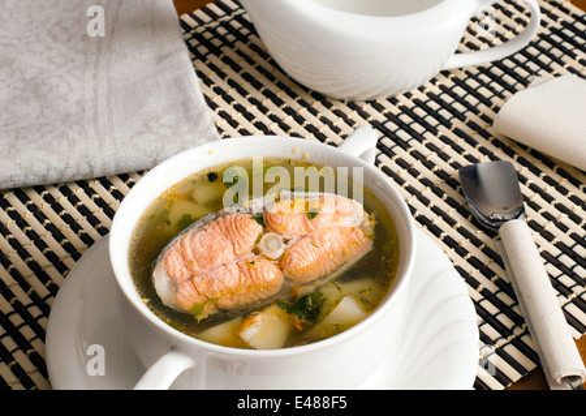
1. Determine whether the salmon steak is positioned farther from the camera than the surface at (x=12, y=131). Answer yes or no.
no
2. What is the Euclidean distance between the salmon steak seen at (x=259, y=252) and the white ceramic dish seen at (x=413, y=368)?
About 75 mm, straight-line.
3. camera to the white ceramic dish seen at (x=413, y=368) distance pls
It's roughly 443 mm from the lens.
4. Compute the depth of the surface at (x=344, y=262) in camera coordinates.
447 mm from the camera.
5. camera to the surface at (x=504, y=354) distance pls
It's roughly 487 mm from the lens.
6. what is distance of the surface at (x=271, y=224) to the camera
Around 449 mm.
7. Estimate the distance that separates the surface at (x=504, y=354) and the surface at (x=12, y=131).
Close to 265 mm.
